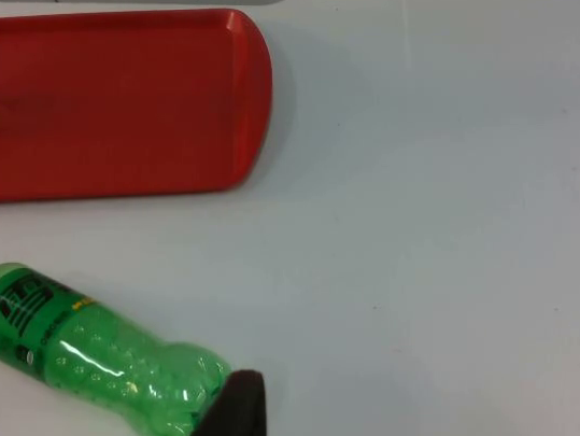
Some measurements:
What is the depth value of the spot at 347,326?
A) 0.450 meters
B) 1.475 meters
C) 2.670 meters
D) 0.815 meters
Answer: A
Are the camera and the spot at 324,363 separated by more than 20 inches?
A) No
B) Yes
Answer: A
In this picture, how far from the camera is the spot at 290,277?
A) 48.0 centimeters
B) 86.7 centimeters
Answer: A
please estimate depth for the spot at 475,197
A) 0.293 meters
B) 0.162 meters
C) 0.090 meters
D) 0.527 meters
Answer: D
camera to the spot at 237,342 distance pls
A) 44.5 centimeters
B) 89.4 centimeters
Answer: A
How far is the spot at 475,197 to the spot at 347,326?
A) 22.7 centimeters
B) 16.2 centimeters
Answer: B
